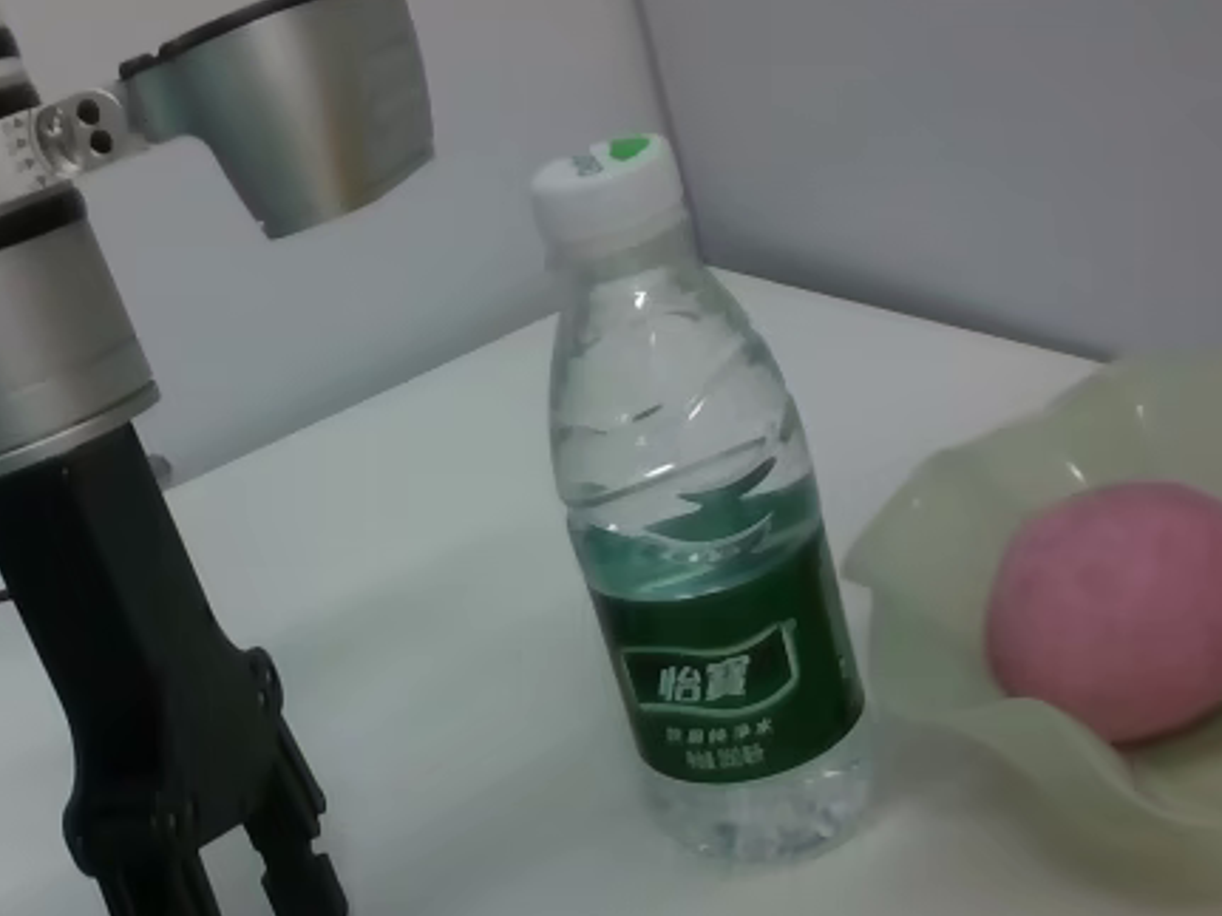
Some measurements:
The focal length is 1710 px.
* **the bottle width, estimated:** 56 millimetres
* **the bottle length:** 175 millimetres
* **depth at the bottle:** 379 millimetres
